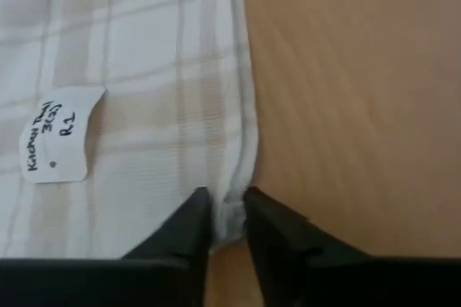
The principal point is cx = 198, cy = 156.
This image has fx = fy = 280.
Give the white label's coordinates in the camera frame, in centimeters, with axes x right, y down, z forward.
(-6.4, 0.1, 12.2)

